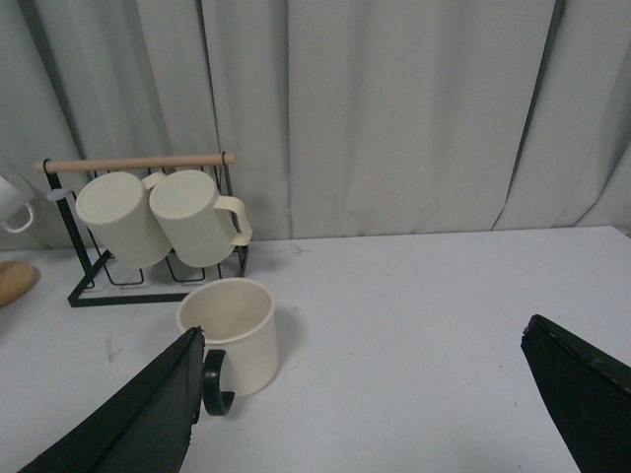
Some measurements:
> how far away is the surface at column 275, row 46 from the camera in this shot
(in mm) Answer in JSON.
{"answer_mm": 478}
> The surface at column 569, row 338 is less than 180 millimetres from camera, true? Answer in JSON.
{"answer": true}
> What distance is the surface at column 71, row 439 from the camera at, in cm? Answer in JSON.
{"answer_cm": 6.4}
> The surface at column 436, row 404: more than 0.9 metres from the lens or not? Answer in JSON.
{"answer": false}
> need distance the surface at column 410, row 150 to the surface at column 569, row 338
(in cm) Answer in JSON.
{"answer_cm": 51.7}
